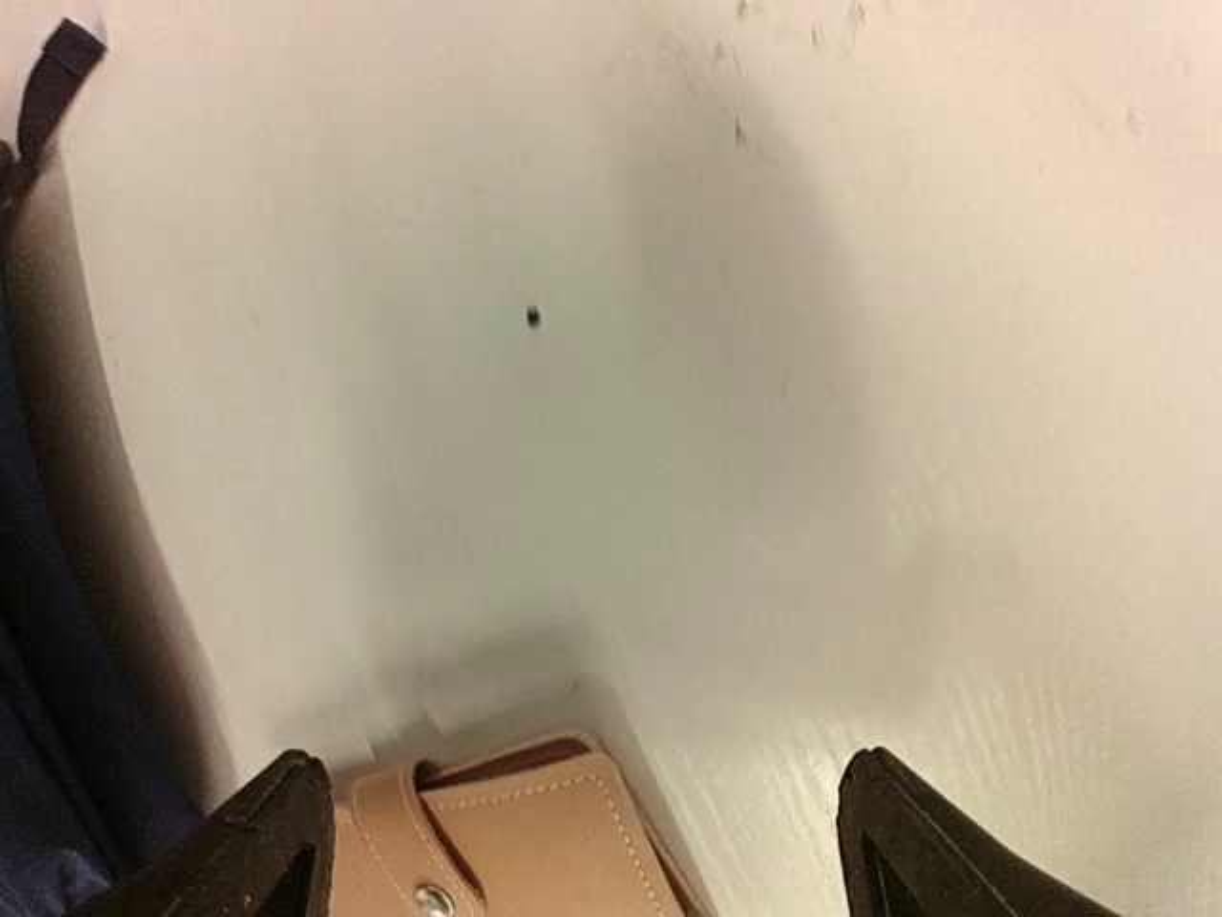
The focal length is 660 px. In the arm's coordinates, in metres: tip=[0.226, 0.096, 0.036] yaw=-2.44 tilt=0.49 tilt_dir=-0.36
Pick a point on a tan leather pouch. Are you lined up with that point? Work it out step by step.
Tan leather pouch: pixel (531, 830)
Where the gripper would land: (658, 688)
Offset right in the image: about -0.024 m
Offset up in the image: about -0.030 m
Image right, in the arm's axes = (cos(yaw), sin(yaw)) = (cos(-2.44), sin(-2.44)) = (-0.764, -0.645)
Image up, in the arm's axes = (-sin(yaw), cos(yaw)) = (0.645, -0.764)
Move = offset right * image right + offset up * image up = -0.024 * (-0.764, -0.645) + (-0.030) * (0.645, -0.764) = (-0.001, 0.038) m
Target = tip + move = (0.226, 0.096) + (-0.001, 0.038) = (0.225, 0.134) m
Distance to move = sqrt((-0.001)^2 + 0.038^2) = 0.038 m
Lined up (within 0.02 m)? 0.038 >= 0.02, so no
